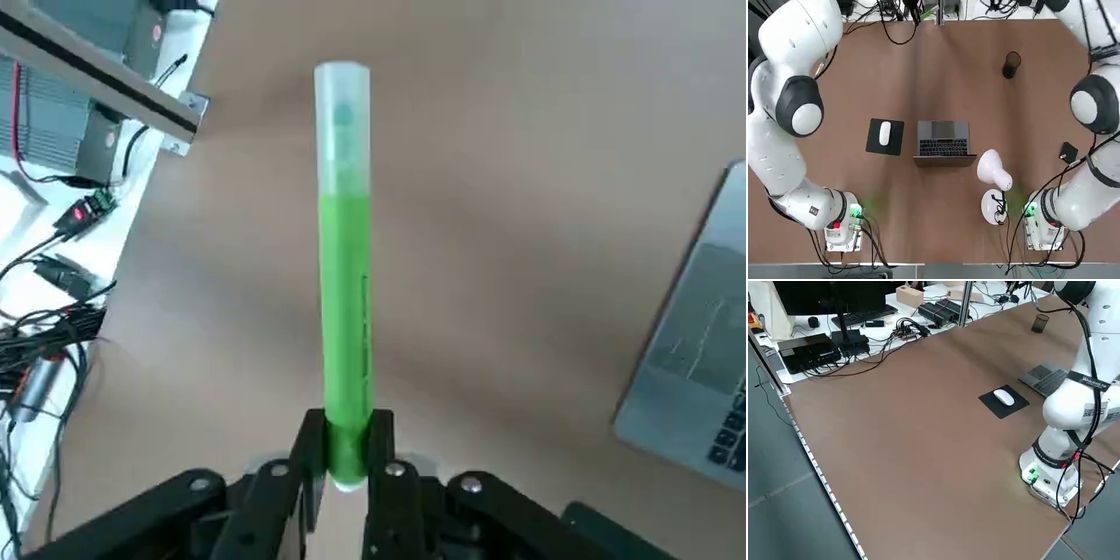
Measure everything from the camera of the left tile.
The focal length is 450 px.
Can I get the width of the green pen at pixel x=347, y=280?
About 14 millimetres.
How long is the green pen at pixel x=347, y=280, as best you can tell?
Roughly 125 millimetres at its longest.
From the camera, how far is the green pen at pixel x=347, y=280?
I'd say 130 millimetres.
